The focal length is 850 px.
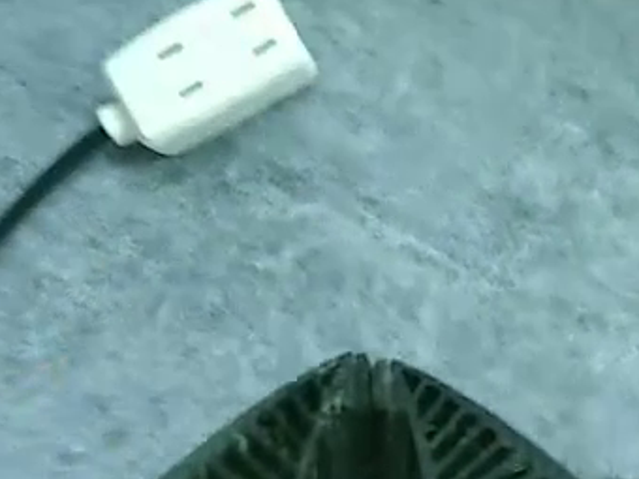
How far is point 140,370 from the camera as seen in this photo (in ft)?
0.777

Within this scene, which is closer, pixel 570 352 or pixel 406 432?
pixel 406 432

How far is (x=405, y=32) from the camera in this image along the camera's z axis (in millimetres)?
243

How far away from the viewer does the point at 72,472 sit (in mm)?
235

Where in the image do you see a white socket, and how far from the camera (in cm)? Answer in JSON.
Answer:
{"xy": [202, 64], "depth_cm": 22.4}

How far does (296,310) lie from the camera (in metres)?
0.235

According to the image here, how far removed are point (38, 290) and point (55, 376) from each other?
24mm

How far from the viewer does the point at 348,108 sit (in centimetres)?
24.1

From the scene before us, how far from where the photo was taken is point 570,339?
0.228m

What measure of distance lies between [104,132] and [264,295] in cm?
6.2

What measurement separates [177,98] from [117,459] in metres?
0.096

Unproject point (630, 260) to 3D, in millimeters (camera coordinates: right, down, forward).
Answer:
(87, 6, 228)

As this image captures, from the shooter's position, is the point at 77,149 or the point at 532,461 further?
the point at 77,149

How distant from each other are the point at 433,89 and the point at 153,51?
76 mm

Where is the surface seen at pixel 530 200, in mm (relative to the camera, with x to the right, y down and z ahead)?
(59, -11, 233)

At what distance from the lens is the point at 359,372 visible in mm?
123

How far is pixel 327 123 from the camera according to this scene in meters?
0.241
